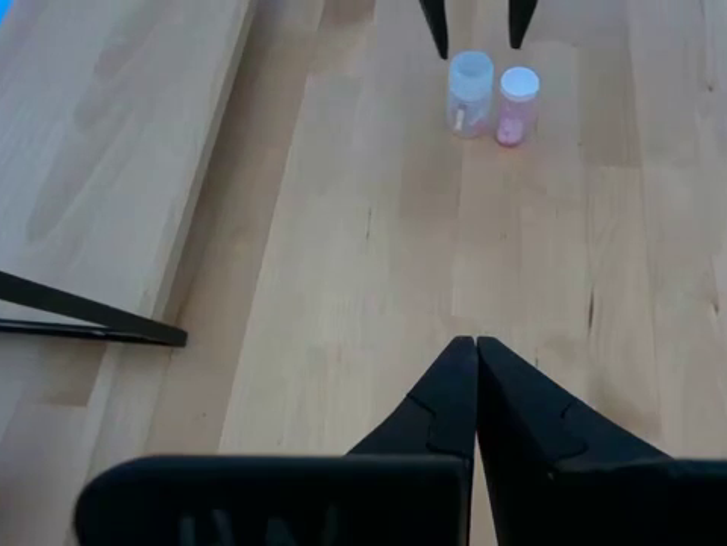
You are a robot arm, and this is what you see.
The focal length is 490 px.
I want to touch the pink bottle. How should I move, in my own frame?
5.1 cm to the right; 6.7 cm up; 27.1 cm forward.
